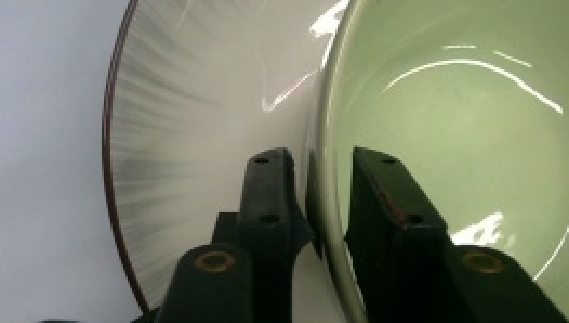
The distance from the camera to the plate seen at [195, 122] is 13 cm.
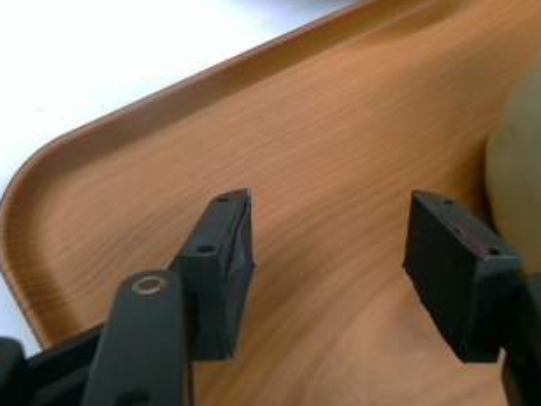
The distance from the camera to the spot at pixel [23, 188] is 13 cm.
